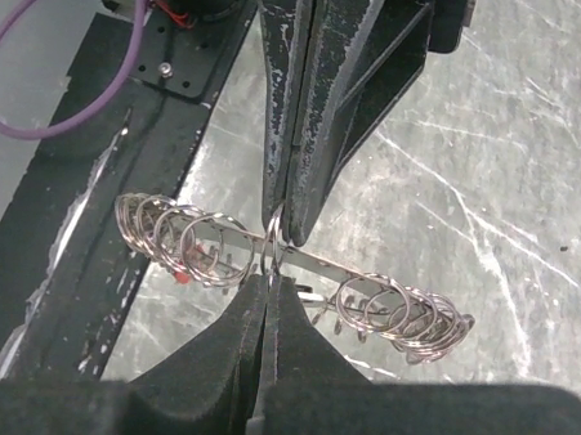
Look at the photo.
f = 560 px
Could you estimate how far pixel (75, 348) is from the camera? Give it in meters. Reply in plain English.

0.423 m from the camera.

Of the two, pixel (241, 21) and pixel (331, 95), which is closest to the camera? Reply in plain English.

It's pixel (331, 95).

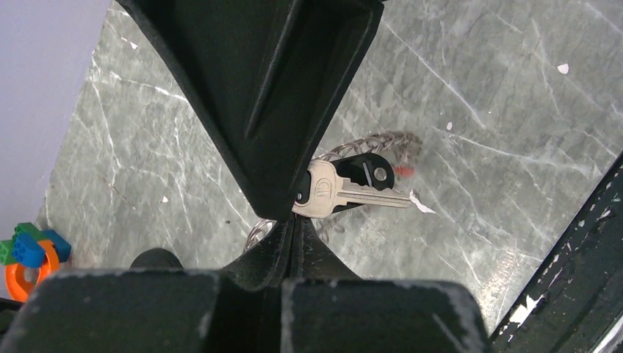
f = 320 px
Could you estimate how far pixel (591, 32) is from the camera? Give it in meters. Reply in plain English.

0.278 m from the camera.

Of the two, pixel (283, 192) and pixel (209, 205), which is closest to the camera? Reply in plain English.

It's pixel (283, 192).

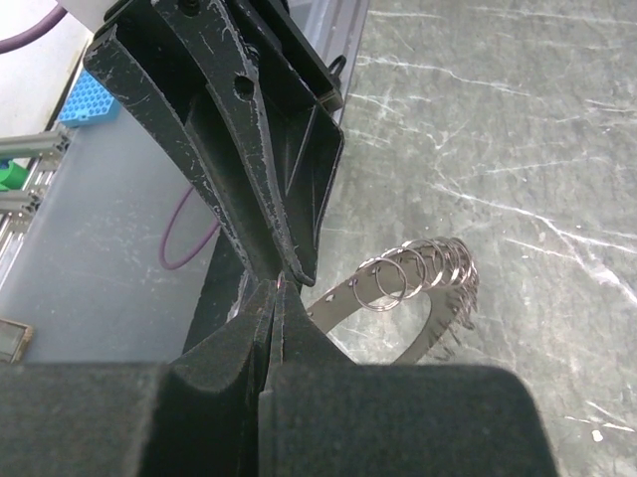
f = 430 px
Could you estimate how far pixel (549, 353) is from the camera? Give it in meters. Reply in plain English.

0.347 m from the camera.

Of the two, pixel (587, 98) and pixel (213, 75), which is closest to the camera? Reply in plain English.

It's pixel (213, 75).

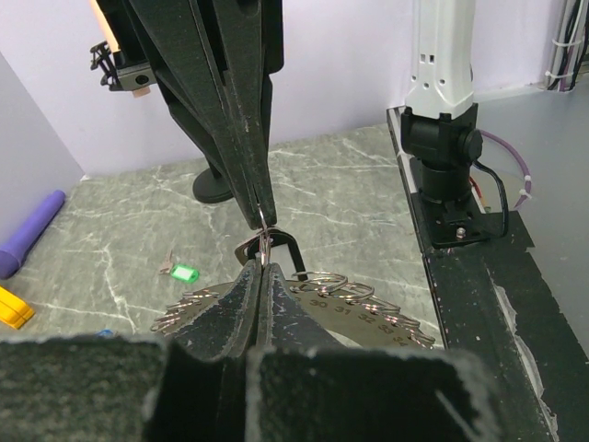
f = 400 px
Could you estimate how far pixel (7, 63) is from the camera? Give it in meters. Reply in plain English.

0.759 m from the camera.

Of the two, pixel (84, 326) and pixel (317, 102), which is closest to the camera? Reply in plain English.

It's pixel (84, 326).

